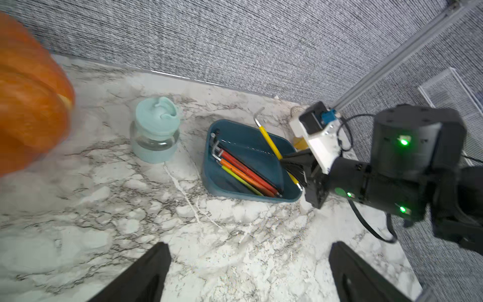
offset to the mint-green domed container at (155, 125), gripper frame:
left: 0.141 meters, up: 0.008 meters and forward: 0.188 meters
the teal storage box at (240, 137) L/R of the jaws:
left
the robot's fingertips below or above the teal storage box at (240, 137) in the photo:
below
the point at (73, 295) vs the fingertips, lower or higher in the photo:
lower
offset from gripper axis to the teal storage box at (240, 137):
left: 0.015 meters and down: 0.074 meters
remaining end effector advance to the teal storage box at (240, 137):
0.343 meters
